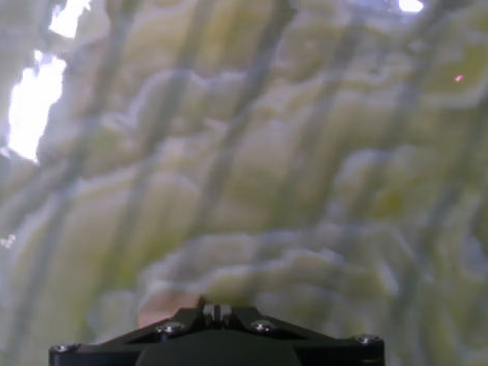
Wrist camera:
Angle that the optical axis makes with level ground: 84°
